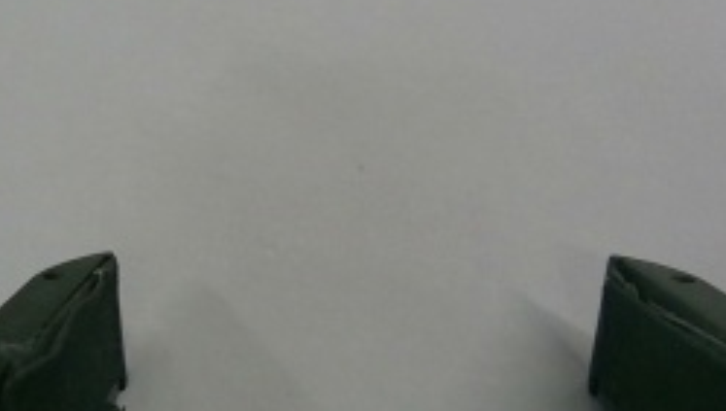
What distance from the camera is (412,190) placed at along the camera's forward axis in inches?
4.93

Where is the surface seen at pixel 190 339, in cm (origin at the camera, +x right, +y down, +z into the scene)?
(-2.9, 2.3, 10.4)

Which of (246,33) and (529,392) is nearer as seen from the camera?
(529,392)

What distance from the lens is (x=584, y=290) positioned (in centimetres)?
11.7

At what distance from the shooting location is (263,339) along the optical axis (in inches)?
4.15

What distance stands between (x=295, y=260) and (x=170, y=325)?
25 mm

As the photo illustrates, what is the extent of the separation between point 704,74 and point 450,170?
6.6 cm

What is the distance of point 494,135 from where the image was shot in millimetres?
135

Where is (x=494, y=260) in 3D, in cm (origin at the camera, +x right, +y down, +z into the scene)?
(2.4, 1.0, 11.8)

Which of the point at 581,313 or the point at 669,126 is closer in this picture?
the point at 581,313

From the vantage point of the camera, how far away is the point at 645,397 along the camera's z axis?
0.080 m

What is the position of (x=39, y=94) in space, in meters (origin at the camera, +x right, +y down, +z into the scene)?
(-0.068, -0.023, 0.129)

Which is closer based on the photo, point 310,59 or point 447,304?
point 447,304

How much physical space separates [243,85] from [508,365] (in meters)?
0.078

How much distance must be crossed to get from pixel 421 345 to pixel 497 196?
3.5 cm

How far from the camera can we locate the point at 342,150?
0.423ft

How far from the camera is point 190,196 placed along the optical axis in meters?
0.119

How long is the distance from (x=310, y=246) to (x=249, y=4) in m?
0.066

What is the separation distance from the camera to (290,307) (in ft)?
0.358

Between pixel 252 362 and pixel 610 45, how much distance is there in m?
0.109

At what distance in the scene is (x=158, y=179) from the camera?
121 mm
